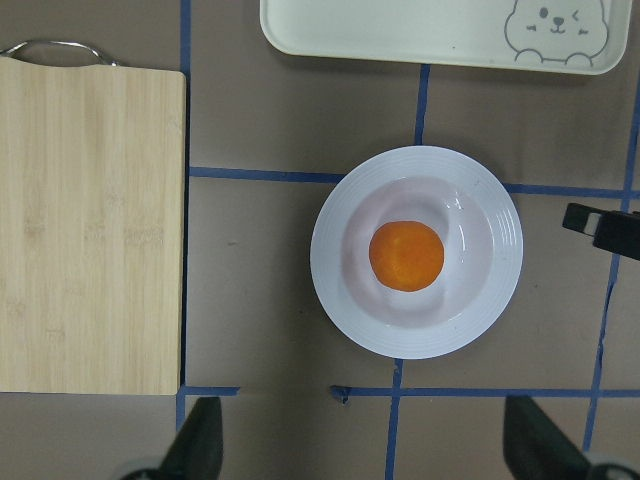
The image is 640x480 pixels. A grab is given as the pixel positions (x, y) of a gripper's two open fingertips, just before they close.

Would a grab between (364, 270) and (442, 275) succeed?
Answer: Yes

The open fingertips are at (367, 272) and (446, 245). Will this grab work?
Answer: Yes

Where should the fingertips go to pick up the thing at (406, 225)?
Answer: [[379, 292], [430, 218]]

